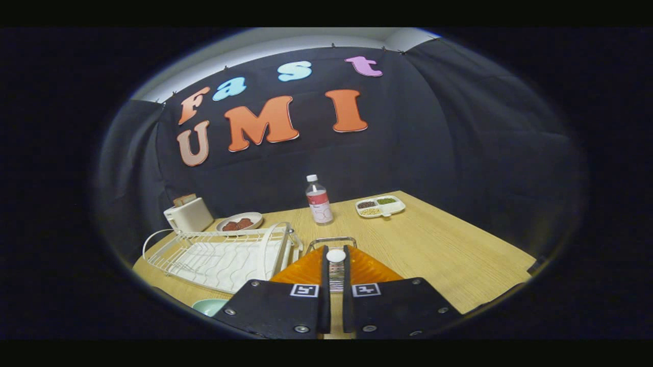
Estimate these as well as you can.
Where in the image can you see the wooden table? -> column 449, row 250
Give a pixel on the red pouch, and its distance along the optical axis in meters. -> I can't find the red pouch in this picture.
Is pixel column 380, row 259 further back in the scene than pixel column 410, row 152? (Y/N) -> N
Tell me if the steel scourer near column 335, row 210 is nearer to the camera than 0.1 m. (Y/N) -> I'd need a view that shows the steel scourer, and this one doesn't.
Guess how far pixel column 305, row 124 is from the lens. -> 0.647 m
